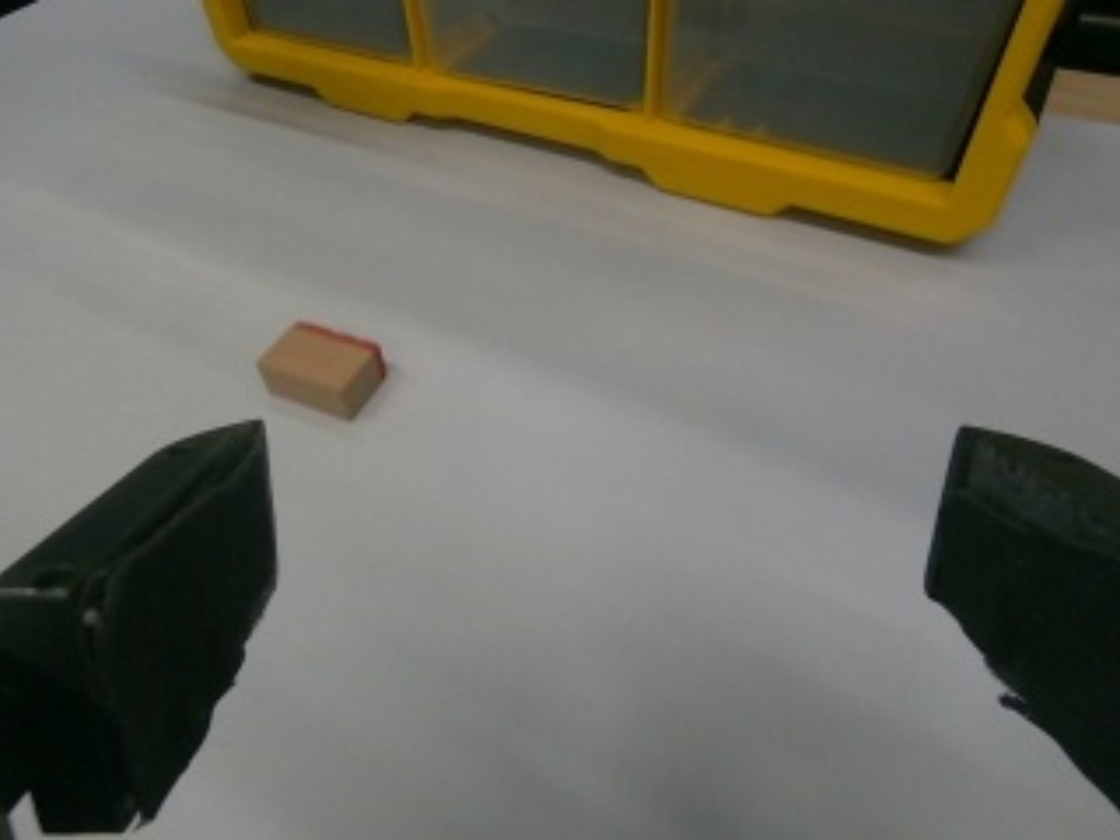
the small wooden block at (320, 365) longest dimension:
3.9 cm
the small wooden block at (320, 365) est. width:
2.5 cm
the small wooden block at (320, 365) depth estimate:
25.2 cm
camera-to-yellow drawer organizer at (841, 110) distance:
27.7 cm
